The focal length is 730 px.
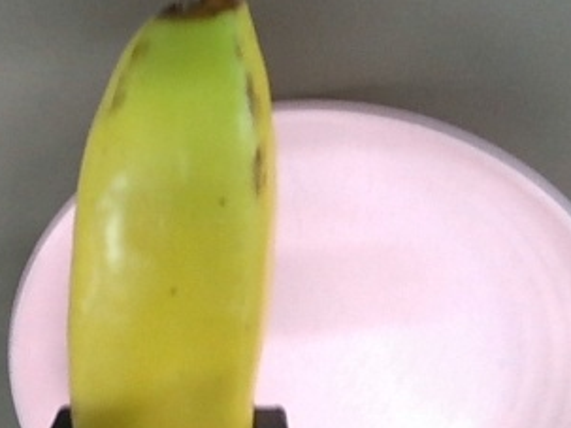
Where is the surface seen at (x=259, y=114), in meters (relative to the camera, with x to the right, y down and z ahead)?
(-0.005, -0.017, 0.120)

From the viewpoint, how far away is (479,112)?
0.721ft

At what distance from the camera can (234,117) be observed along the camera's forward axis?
11.6 cm

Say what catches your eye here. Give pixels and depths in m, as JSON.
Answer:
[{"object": "banana", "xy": [168, 293], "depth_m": 0.117}]

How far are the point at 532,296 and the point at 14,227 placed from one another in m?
0.170

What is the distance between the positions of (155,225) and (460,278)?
0.467 feet

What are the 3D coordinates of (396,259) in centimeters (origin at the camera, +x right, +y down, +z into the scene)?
(3.4, 1.4, 23.3)

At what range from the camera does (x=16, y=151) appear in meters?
0.232

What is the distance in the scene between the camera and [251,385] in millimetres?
131

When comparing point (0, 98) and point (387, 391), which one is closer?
point (0, 98)

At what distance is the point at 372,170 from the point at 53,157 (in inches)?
4.02

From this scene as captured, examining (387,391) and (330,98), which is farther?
(387,391)

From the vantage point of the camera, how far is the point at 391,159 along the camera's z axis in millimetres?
215

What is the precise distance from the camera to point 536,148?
22.3cm

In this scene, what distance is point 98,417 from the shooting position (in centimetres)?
12.5

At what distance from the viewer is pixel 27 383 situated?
0.245m

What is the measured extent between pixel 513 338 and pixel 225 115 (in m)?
0.159
